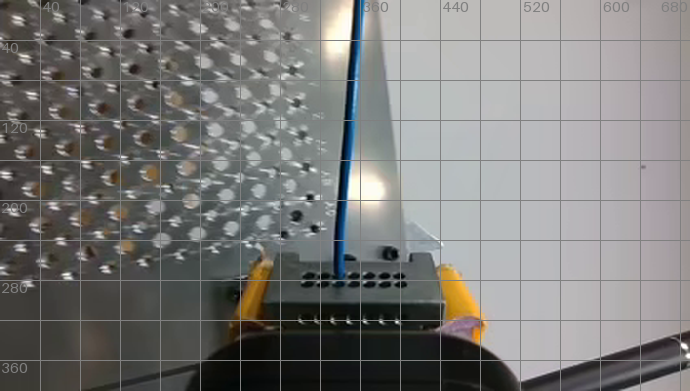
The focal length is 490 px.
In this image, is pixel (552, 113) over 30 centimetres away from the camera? Yes
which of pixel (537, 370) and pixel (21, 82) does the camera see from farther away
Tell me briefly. Looks like pixel (537, 370).
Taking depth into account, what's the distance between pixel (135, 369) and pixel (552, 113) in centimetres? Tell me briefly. Roughly 34.8 centimetres in a straight line.
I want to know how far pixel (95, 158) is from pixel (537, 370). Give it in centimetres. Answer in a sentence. They're about 36.7 centimetres apart.
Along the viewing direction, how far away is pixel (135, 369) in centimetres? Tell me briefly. Maybe 28.9 centimetres.
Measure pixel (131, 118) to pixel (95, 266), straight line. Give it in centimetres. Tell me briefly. About 8.7 centimetres, straight-line.
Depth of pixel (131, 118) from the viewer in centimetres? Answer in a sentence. It's 28.1 centimetres away.
